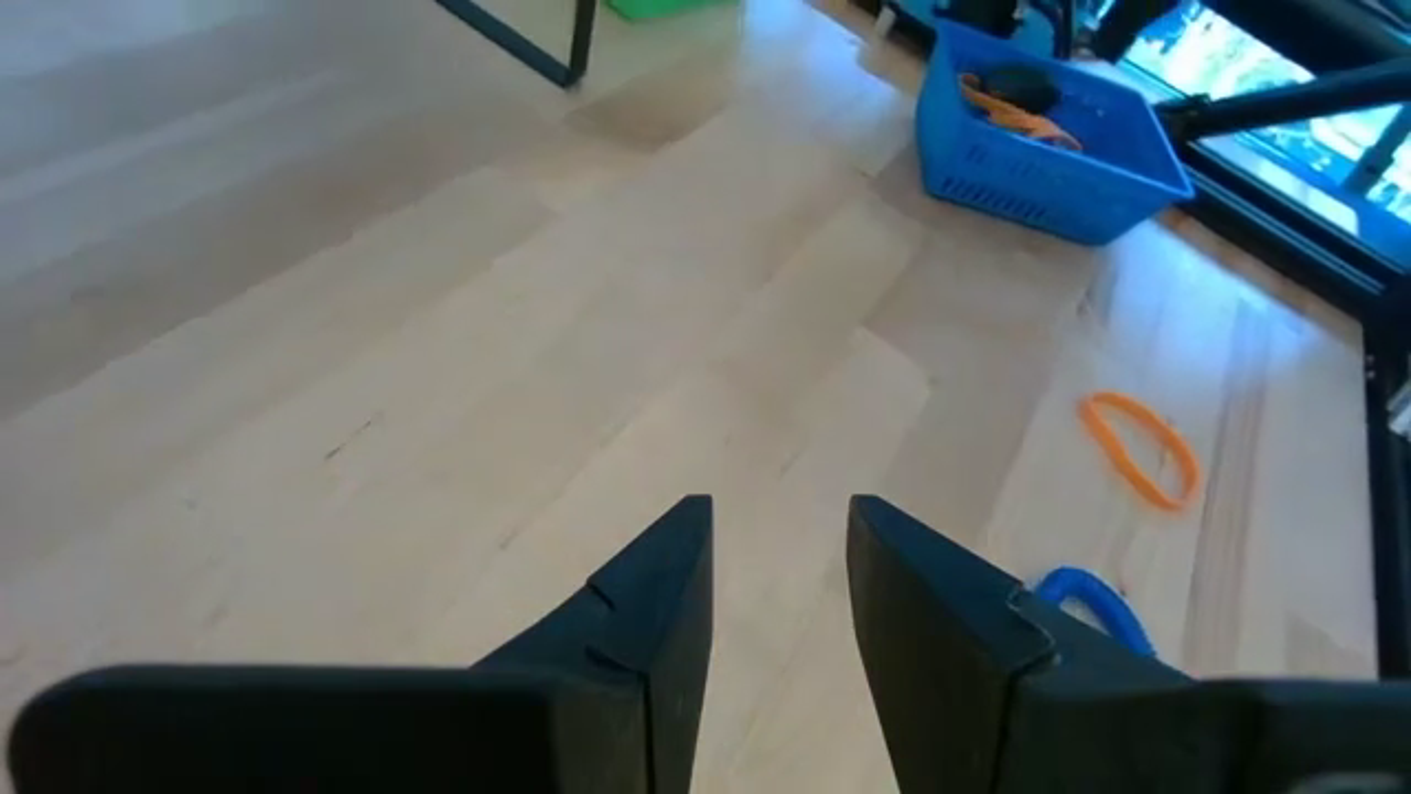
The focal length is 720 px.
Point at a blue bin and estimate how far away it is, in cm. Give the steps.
Pixel: (1081, 195)
Edge pixels: (920, 102), (1189, 187)
Apparent size = sqrt((1189 - 920)^2 + (187 - 102)^2) = 282 px
Real size: about 16.3 cm
Distance from the camera = focal length * real size / apparent size = 720 * 16.3 / 282 = 41.6 cm
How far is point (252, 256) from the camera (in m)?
0.272
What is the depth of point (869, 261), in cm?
38.0
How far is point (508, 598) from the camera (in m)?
0.229
